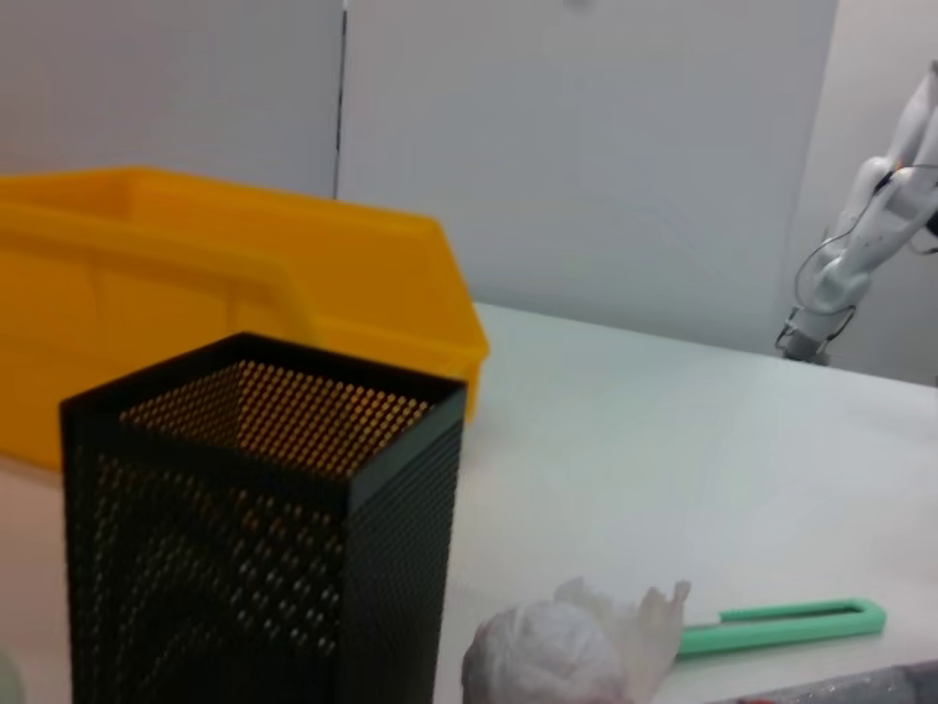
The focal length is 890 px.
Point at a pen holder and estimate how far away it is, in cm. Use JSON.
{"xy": [263, 544], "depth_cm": 18.6}
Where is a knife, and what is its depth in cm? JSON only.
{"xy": [784, 625], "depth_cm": 33.1}
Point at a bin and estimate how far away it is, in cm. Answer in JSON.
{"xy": [222, 294], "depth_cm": 32.9}
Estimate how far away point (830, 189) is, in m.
2.345
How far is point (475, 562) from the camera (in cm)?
36.2
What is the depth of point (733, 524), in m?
0.421
